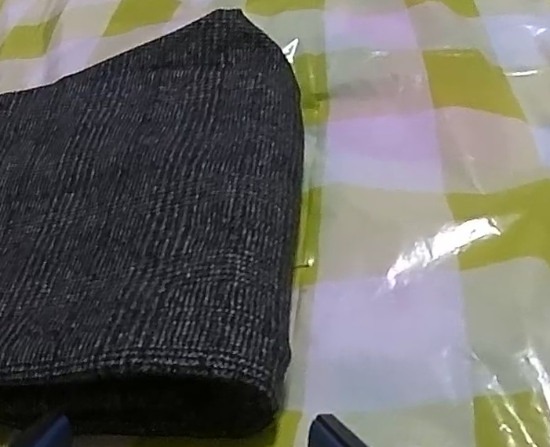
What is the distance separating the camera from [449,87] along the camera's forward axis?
0.308 meters

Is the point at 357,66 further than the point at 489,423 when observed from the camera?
Yes

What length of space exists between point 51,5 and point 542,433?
1.637 ft

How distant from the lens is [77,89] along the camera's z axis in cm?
30.1

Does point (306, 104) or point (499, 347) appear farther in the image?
point (306, 104)

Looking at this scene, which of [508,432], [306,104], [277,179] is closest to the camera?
[508,432]

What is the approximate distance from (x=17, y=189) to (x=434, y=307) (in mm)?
192

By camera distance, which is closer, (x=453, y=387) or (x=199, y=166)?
(x=453, y=387)

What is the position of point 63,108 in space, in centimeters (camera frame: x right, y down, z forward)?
(-11.0, -6.3, 29.4)

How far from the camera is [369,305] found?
213 millimetres

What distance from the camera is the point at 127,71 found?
30.6 cm

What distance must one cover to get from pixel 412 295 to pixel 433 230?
0.119 ft

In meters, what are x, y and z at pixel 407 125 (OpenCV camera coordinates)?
(0.068, -0.050, 0.289)

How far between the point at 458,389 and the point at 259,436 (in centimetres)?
6.8

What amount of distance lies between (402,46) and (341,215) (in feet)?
0.485

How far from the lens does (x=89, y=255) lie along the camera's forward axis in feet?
0.707

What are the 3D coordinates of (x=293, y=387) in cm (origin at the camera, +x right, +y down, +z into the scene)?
(0.7, 5.5, 19.4)

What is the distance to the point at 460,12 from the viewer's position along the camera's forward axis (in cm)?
36.5

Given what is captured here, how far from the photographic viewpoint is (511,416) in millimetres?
174

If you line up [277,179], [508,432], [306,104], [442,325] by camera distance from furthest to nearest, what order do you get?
[306,104], [277,179], [442,325], [508,432]

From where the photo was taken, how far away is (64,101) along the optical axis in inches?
11.68

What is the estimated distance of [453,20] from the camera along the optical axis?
1.177ft
